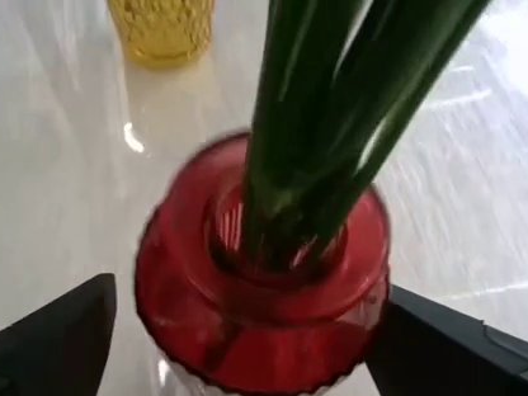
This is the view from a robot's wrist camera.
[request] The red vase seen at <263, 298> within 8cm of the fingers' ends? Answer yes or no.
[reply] yes
